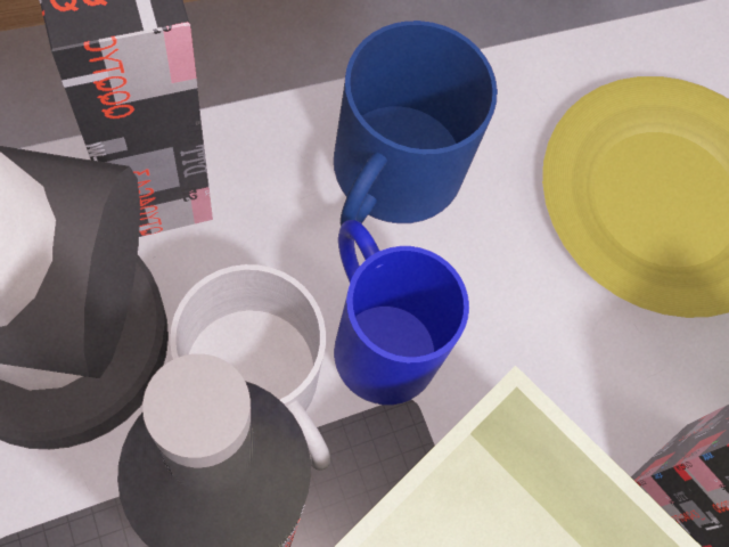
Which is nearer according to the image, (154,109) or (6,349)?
(6,349)

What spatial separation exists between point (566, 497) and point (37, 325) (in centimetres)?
29.6

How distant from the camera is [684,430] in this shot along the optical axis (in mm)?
585

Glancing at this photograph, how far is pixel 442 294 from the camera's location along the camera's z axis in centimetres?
54.0

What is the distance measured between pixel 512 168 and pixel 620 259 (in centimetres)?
9.6

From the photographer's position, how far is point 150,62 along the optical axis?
17.06 inches

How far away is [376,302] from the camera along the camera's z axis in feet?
1.935

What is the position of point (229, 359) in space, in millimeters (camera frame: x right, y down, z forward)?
(-83, 53, 577)

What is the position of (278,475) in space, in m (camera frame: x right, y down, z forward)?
(-0.032, 0.074, 0.348)

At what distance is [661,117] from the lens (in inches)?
26.27

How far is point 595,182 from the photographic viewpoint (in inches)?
25.51

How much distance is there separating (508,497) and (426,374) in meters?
0.102

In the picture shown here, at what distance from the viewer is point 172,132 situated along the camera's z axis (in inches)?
19.57

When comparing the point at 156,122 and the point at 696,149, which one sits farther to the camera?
the point at 696,149

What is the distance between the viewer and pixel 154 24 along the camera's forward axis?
414 millimetres

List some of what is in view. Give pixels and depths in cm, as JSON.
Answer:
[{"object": "mug", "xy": [259, 336], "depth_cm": 58.4}, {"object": "bottle", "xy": [213, 460], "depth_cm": 27.2}, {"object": "plate", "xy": [646, 193], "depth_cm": 64.9}]

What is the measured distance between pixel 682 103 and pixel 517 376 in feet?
0.992

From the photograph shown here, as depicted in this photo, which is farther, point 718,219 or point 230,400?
point 718,219
